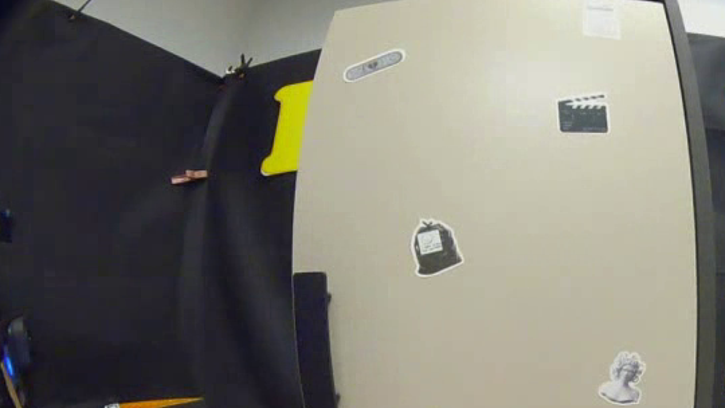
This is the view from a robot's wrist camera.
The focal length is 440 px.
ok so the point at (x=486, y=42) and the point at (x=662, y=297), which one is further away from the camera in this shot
point at (x=486, y=42)

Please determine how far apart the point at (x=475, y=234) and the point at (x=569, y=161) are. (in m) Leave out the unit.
0.100

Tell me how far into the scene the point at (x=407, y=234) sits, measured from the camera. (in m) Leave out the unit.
0.342

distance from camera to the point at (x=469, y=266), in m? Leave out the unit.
0.318

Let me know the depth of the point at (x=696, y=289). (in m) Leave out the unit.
0.249

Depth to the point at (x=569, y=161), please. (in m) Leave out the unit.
0.312

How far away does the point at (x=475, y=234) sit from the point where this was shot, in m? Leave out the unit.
0.322

